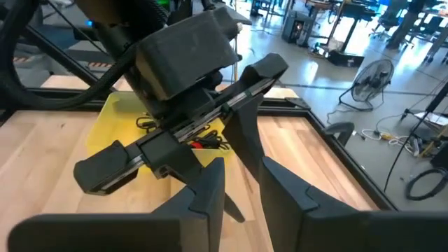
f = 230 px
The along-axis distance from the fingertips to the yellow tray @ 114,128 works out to 0.355 m.
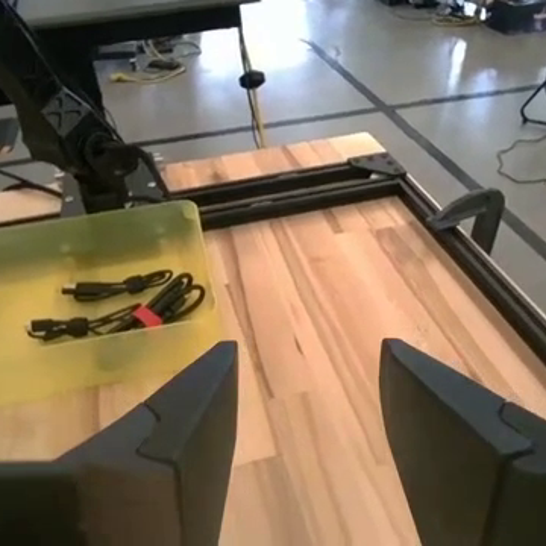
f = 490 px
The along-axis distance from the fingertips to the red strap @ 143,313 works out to 0.324 m.
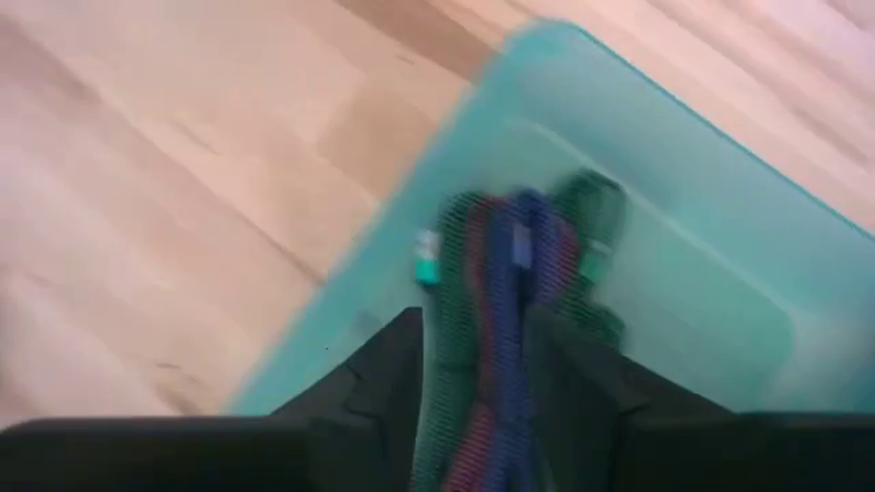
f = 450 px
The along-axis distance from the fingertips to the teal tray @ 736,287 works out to 0.085 m.
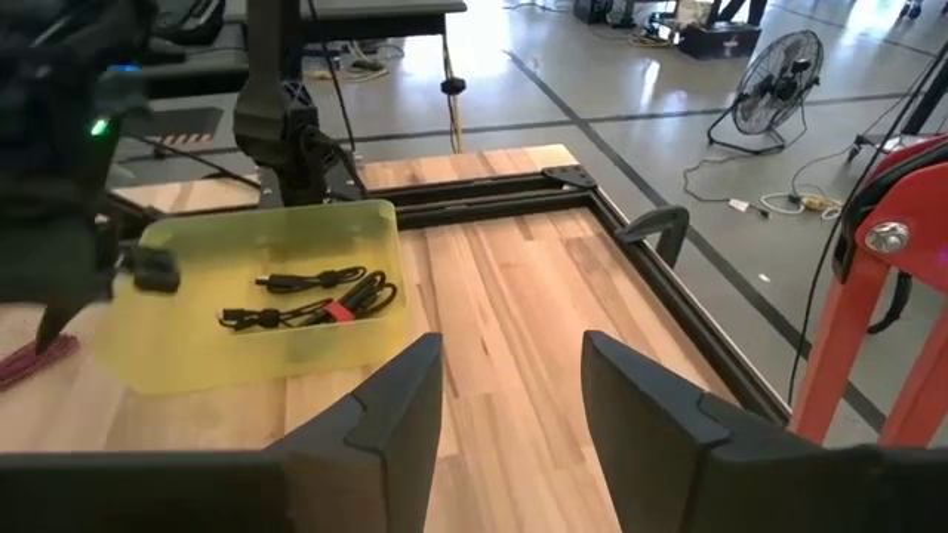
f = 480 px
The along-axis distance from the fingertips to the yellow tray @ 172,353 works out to 0.234 m.
